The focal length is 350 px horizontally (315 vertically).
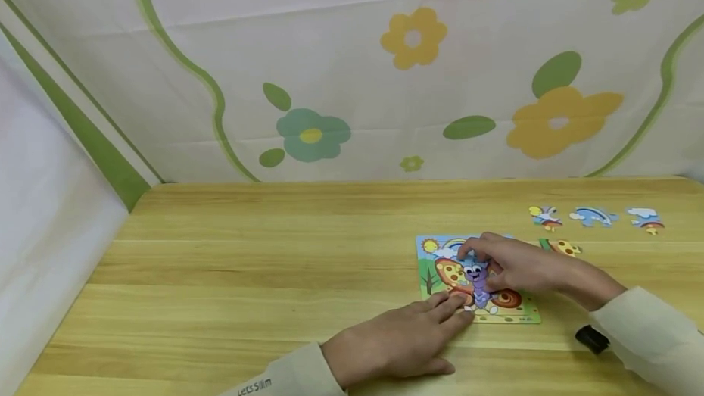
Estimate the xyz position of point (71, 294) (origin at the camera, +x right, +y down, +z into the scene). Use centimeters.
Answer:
(-42.3, 16.2, 52.4)

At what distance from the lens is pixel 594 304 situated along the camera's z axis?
376 mm

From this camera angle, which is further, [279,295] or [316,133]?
[316,133]

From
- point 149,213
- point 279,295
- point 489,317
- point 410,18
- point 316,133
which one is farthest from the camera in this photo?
point 149,213

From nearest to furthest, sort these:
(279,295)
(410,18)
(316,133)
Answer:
(410,18) → (279,295) → (316,133)

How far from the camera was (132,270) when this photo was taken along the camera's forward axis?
21.93 inches

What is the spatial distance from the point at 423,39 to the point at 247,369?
0.511 metres

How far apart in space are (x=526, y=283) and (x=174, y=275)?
1.646 ft

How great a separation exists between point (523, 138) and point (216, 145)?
1.688ft

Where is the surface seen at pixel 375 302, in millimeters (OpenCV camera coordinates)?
(34, 164, 500)

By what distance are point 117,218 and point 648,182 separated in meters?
0.922

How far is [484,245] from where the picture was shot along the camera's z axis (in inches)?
18.48

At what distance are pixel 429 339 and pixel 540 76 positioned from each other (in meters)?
0.400

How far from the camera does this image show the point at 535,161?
0.605 metres

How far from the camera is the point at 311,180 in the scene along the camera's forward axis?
2.219 feet

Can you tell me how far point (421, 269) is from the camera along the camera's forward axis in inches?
20.50

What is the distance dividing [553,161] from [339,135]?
0.369 meters

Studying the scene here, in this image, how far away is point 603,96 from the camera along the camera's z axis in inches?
19.60

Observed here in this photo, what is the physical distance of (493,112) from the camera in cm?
52.7

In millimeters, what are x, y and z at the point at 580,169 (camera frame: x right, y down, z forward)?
(397, -55, 616)

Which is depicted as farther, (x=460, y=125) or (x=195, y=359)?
(x=460, y=125)

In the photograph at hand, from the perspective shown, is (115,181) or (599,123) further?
(115,181)

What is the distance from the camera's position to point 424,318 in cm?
40.3
